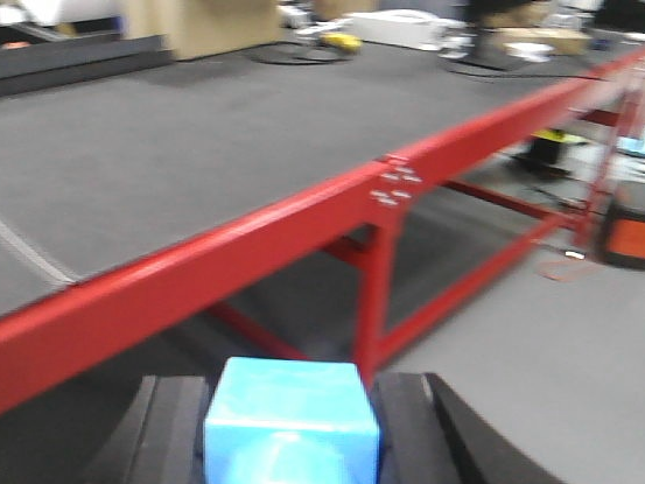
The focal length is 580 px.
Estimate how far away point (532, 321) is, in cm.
262.8
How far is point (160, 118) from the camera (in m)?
1.189
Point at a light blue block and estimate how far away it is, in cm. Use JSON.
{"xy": [289, 448], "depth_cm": 9.9}
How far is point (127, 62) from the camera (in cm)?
146.4
